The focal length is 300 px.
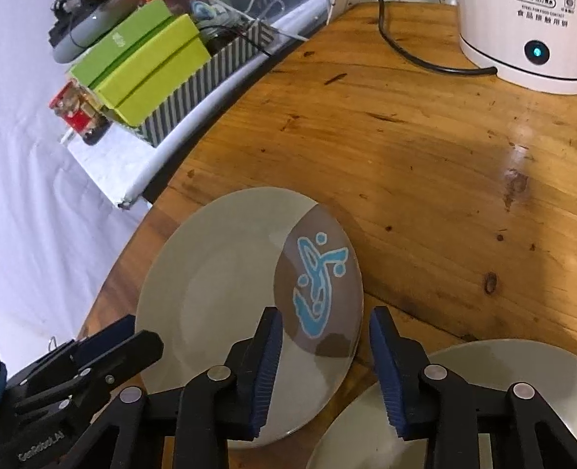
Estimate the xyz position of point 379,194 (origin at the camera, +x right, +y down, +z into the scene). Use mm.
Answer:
(54, -24, 171)

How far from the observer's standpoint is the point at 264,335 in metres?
0.098

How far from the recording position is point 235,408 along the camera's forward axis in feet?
0.220

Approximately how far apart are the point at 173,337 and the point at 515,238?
0.679 ft

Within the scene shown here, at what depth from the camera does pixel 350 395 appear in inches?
4.95

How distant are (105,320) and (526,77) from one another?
0.409 meters

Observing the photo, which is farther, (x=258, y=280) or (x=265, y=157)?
(x=265, y=157)

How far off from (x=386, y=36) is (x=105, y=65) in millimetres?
338

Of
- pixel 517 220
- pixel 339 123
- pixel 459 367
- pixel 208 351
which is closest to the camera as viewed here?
pixel 459 367

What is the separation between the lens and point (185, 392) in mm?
72

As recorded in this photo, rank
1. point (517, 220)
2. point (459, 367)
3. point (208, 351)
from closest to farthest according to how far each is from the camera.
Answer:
point (459, 367)
point (517, 220)
point (208, 351)

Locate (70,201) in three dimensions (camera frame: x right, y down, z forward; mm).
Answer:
(-756, -114, 829)

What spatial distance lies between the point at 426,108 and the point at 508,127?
0.063 metres

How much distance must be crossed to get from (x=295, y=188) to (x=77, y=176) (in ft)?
3.170

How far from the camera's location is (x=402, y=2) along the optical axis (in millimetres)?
304

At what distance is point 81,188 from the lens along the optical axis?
2.780 ft

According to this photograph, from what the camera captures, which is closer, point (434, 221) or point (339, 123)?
point (434, 221)

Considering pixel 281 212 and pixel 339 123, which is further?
pixel 339 123

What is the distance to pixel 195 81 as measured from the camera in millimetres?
323

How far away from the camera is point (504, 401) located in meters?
0.055

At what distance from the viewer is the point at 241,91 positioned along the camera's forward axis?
0.376 metres

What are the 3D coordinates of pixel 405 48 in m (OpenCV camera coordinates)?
(0.110, -0.186, 0.239)

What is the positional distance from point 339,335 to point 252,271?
0.066 meters
